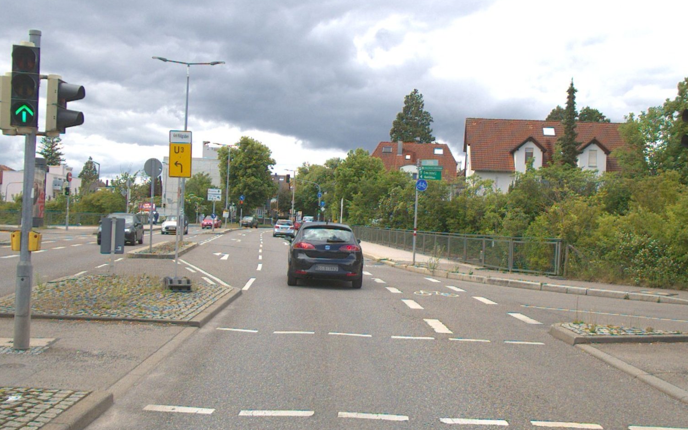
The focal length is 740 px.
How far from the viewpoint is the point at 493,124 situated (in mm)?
72357

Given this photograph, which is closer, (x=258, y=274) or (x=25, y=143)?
(x=25, y=143)

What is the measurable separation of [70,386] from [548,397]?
420 centimetres

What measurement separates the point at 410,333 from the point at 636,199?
47.9 feet

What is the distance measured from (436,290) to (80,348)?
10.8m

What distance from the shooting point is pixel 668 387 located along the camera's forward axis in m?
7.23

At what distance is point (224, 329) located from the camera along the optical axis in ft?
32.7

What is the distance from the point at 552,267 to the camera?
22489 millimetres

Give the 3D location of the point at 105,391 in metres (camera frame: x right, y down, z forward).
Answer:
(-1.97, 1.39, 6.13)

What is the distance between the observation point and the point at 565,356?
8934 millimetres

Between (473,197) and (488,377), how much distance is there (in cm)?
5162

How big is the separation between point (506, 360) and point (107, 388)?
14.6 ft

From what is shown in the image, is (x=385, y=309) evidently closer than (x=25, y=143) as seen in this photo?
No

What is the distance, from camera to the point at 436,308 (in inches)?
537

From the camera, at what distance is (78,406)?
5429mm

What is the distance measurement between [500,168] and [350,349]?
59.9m

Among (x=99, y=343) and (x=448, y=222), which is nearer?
(x=99, y=343)

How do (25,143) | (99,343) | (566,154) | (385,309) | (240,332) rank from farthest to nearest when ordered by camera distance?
(566,154)
(385,309)
(240,332)
(99,343)
(25,143)

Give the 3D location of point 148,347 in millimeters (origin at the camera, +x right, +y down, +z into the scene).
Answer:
(-2200, 1417, 8311)

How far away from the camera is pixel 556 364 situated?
842 cm

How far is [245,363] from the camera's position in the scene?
7874 mm

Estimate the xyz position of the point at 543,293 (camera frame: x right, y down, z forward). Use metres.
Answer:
(4.94, 1.85, 18.35)

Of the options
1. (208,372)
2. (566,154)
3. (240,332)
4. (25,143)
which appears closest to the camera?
(208,372)
